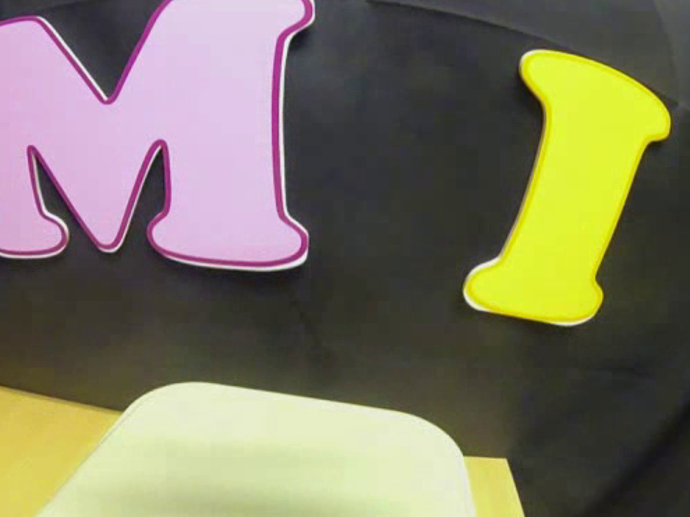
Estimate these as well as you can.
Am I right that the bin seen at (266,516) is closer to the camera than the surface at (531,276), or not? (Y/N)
Y.
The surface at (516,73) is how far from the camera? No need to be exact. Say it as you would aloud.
Thirty-four centimetres.
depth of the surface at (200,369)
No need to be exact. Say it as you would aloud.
Forty-nine centimetres.
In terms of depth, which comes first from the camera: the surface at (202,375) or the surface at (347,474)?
The surface at (347,474).
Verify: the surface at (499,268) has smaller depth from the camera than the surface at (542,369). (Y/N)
Y.
